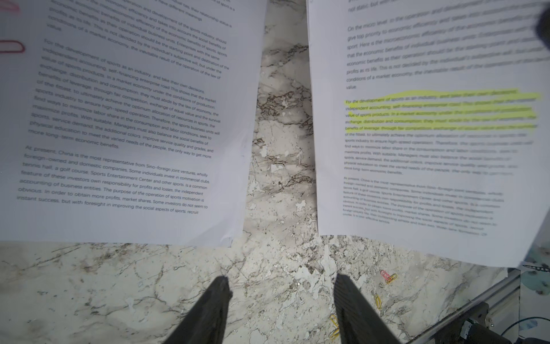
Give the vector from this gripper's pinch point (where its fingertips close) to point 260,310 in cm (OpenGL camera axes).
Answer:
(-2.1, -10.7, -14.6)

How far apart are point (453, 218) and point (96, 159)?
0.337m

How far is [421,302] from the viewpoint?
37.2cm

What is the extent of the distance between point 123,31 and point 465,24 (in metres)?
0.282

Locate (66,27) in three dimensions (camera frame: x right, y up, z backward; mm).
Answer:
(-181, 119, -164)

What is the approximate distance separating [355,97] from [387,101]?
2.8cm

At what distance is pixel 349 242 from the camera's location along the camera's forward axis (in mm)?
295

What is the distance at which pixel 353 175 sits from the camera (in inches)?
8.73

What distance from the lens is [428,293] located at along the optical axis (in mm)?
379

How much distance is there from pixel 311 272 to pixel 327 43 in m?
0.259

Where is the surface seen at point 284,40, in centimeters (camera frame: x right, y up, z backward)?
(0.8, 16.0, -24.4)

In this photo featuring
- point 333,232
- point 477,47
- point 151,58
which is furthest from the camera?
point 333,232

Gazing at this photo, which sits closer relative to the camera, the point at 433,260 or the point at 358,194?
the point at 358,194

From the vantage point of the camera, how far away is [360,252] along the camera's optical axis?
0.306 meters

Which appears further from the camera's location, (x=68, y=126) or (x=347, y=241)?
(x=347, y=241)

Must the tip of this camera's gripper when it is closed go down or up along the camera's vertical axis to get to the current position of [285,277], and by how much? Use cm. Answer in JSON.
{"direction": "down", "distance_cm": 7.6}

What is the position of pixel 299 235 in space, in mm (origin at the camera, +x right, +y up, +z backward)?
(29, -76, -260)

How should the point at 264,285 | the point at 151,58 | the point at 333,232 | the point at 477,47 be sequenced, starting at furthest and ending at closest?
the point at 333,232 > the point at 264,285 > the point at 151,58 > the point at 477,47

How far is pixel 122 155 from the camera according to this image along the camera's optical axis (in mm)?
182

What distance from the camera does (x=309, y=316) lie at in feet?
0.886

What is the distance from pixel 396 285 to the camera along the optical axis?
0.341 m

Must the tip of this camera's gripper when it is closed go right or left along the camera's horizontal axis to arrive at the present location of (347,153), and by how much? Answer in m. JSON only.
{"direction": "right", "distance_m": 0.077}

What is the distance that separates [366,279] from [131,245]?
1.072ft

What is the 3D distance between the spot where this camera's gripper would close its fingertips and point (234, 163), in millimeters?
152

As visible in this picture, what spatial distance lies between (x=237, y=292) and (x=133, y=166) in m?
0.172

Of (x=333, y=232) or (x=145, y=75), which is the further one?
(x=333, y=232)

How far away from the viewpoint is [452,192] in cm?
17.8
